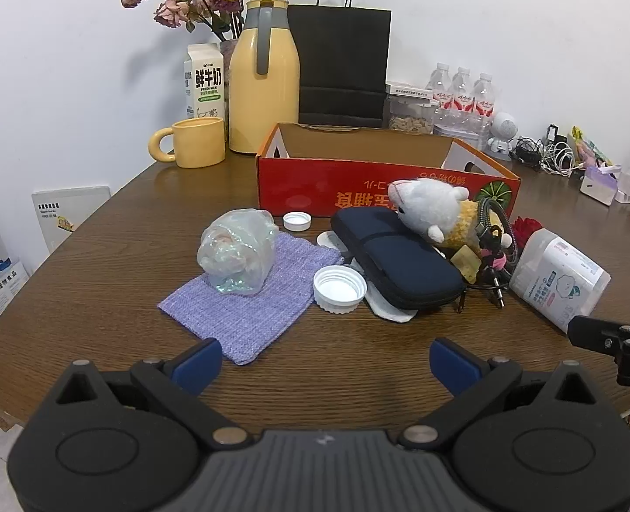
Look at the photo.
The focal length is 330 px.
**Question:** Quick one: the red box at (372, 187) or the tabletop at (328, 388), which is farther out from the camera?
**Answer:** red box

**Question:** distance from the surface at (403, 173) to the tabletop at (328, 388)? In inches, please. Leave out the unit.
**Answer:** 10

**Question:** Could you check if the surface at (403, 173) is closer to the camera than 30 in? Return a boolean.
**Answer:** True

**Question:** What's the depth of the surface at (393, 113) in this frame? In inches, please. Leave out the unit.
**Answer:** 27

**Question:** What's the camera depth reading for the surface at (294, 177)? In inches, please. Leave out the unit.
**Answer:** 14

